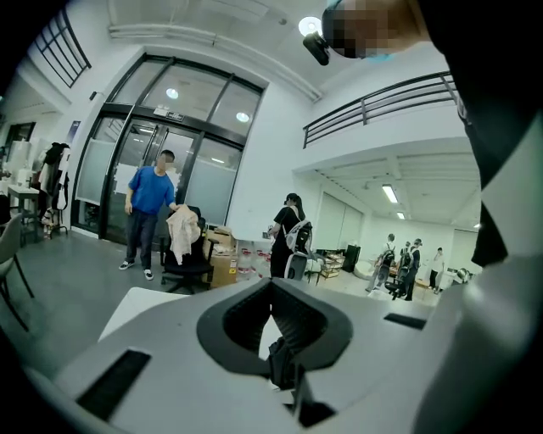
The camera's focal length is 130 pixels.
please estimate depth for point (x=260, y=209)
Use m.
2.638 meters
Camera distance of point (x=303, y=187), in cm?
311.7 centimeters
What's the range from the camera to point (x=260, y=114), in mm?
2398 millimeters
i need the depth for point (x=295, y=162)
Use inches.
113.7 inches
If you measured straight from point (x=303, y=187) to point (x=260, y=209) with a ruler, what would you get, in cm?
126.8 centimeters
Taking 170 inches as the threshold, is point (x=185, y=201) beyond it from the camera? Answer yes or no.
no
